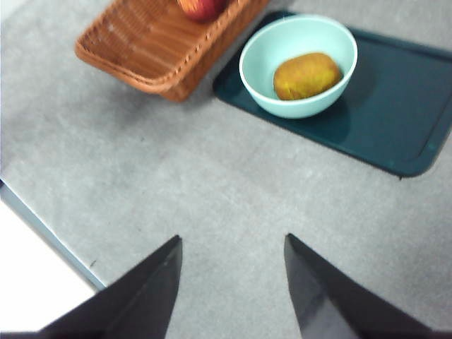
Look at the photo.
- Along the tool's pointing axis, how far past the tip is the bowl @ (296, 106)?
- 0.216m
- Along the tool's pointing axis, how far past the tip is the tray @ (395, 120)?
- 0.226m
- Along the tool's pointing axis, how far past the tip is the golden oval fruit?
- 0.244m
- Compared with the jaws, is the tray on the left or the right?
- Right
